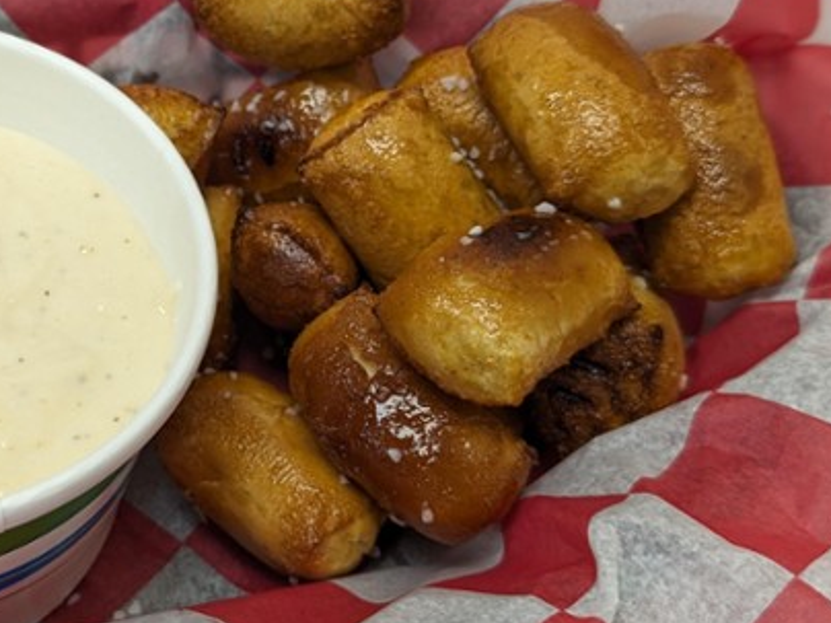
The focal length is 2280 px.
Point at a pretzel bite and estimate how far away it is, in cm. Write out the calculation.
Pixel: (504, 305)
Edge pixels: (395, 342), (622, 264)
Size in the image = √((622 - 395)² + (342 - 264)²) = 240 px
True size ≈ 3.4 cm
Distance = focal length · true size / size in the image = 2280 · 3.4 / 240 = 32.3 cm
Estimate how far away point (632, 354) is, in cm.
34.2
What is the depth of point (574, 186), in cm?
34.0
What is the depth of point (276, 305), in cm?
35.8
